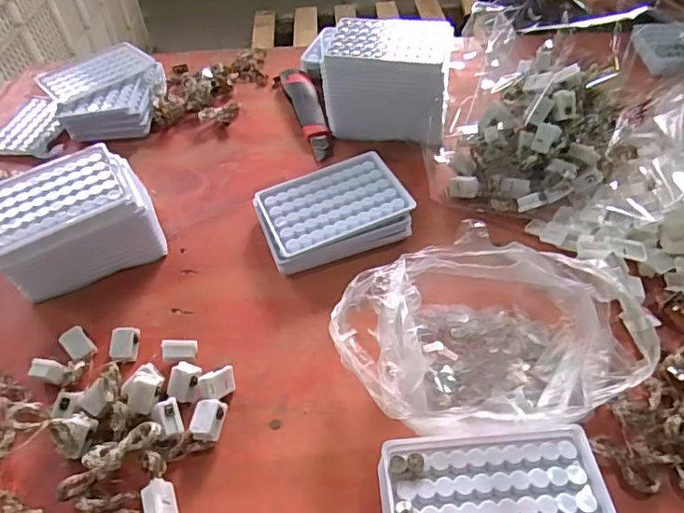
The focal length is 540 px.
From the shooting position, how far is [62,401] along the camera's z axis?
1.272 ft

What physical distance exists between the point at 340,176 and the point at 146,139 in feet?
0.866

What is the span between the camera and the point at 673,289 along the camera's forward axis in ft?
1.495

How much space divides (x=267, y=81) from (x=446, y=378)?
1.573ft

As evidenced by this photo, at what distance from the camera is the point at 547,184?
52.0 cm

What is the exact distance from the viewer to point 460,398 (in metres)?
0.401

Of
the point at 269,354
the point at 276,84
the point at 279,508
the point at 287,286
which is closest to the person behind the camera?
the point at 279,508

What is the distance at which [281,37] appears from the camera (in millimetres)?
1796

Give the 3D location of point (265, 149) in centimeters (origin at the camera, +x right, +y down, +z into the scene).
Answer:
(-8.8, -12.3, 61.7)

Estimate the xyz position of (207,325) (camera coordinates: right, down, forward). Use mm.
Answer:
(-115, 59, 460)

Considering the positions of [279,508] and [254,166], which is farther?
[254,166]

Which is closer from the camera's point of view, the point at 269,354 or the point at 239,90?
the point at 269,354

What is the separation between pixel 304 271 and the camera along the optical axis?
49.6cm

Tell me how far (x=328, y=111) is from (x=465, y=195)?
18.8 cm

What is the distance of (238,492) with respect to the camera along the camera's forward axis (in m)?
0.365

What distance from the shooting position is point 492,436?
0.348 m

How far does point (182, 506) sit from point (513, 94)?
1.538 ft

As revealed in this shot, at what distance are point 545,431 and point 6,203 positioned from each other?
47.5cm

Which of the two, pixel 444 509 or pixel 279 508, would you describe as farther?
pixel 279 508

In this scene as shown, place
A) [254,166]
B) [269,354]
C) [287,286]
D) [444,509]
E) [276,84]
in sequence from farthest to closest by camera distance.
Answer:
[276,84] → [254,166] → [287,286] → [269,354] → [444,509]

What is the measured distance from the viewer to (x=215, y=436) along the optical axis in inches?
14.91

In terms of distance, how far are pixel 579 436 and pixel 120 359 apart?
0.344 m

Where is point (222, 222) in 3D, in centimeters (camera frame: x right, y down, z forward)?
(-12.0, -3.4, 54.2)
